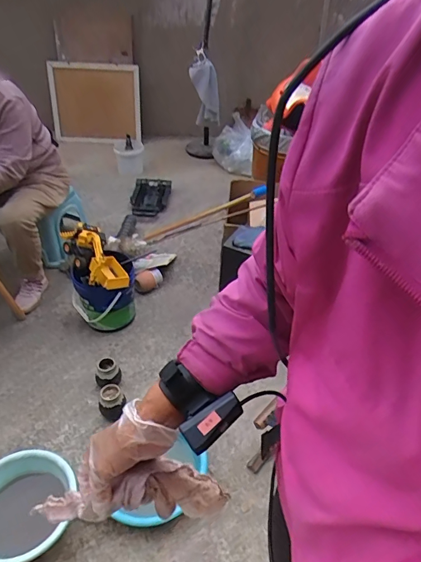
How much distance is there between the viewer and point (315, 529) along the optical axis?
27.6cm

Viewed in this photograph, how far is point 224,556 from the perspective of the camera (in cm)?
121.4

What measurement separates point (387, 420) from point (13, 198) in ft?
6.819

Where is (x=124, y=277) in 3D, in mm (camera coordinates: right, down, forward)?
(-353, -13, 1757)

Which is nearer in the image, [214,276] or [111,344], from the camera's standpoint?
[111,344]

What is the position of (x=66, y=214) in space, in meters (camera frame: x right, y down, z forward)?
(-0.779, -0.362, 2.315)

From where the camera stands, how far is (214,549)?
4.017 ft

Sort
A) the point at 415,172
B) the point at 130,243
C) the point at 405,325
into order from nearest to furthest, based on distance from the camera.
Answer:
the point at 415,172 → the point at 405,325 → the point at 130,243

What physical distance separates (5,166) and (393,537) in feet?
6.516

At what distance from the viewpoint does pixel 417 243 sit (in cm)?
17.2

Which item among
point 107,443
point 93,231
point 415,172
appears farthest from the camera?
point 93,231

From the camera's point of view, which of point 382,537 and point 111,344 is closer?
point 382,537

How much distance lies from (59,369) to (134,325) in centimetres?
36.3

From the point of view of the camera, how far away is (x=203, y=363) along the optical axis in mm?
455

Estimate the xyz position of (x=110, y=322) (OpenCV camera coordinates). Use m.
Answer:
(-0.432, 0.180, 1.849)

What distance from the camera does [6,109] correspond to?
5.824 feet

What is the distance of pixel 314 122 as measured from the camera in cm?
22.6

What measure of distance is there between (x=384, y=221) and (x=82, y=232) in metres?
1.721

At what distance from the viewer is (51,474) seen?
1322mm

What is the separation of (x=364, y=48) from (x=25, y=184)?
1982 mm

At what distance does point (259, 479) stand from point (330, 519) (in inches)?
48.32

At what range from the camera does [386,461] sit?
0.219 metres

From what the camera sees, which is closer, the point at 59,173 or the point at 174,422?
the point at 174,422
